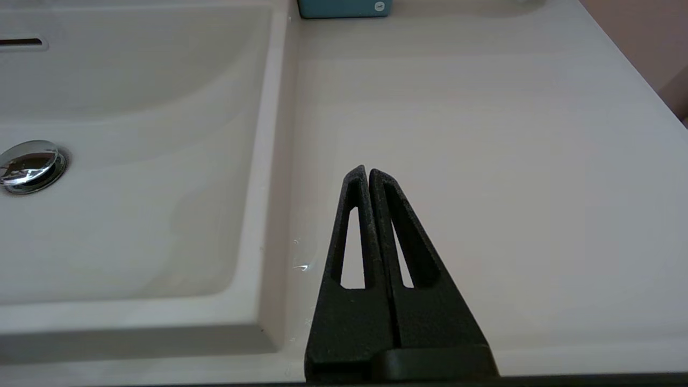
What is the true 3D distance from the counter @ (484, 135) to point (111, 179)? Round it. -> 39 cm
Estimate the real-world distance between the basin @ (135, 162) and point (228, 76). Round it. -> 14 cm
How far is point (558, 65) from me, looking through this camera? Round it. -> 38 cm
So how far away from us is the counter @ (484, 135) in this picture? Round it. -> 33 cm
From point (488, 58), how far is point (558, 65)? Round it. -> 8 cm
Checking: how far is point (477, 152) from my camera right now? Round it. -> 32 cm
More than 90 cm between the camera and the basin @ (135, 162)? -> no
